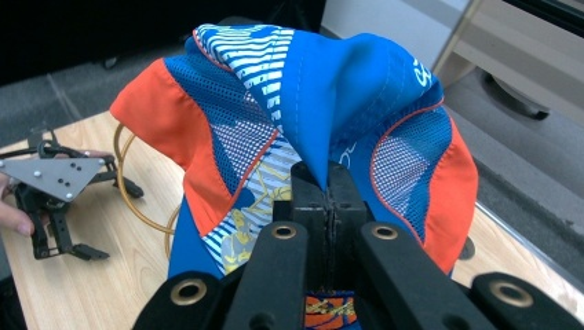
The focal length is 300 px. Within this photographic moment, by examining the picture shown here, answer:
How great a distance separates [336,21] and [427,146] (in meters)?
1.775

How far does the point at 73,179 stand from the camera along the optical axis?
1.064 ft

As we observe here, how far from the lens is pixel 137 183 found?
0.461 meters

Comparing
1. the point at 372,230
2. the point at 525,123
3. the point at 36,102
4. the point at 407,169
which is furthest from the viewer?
the point at 525,123

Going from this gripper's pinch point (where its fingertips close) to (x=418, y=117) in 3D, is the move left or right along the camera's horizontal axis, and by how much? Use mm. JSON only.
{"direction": "right", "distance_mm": 47}

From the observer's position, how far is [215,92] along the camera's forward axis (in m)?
0.123

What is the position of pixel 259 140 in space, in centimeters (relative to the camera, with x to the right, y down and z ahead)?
(-1.3, -1.0, 12.4)

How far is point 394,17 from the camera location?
1.434 metres

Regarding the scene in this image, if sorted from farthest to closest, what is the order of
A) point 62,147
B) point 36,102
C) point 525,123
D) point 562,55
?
point 525,123, point 36,102, point 562,55, point 62,147

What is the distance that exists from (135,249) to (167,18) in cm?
143.5

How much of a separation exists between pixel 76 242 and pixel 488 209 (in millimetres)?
1394

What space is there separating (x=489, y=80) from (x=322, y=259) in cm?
215.5

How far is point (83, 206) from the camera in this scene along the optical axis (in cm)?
42.9

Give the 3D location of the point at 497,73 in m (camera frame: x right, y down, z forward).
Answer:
(0.873, -0.386, 1.257)

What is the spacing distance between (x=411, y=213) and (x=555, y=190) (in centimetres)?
165.5

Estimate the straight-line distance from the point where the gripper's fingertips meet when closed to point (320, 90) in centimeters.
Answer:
3.5

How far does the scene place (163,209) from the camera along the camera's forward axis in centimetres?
43.9

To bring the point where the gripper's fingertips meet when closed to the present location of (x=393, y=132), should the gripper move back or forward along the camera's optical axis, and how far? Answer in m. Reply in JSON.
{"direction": "forward", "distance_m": 0.019}

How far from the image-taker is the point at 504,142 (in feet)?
4.882

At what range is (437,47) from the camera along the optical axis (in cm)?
136.0

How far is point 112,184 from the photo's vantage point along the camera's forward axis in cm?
42.5

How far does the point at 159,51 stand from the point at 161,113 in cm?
174.4

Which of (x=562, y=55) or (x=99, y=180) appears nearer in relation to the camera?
(x=99, y=180)

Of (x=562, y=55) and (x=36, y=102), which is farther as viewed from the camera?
(x=36, y=102)

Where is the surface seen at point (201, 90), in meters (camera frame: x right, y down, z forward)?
(-0.038, -0.031, 0.125)

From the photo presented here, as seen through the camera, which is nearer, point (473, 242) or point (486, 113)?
point (473, 242)

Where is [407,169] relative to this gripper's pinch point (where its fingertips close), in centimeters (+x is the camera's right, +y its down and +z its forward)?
(4.3, -0.4, 2.2)
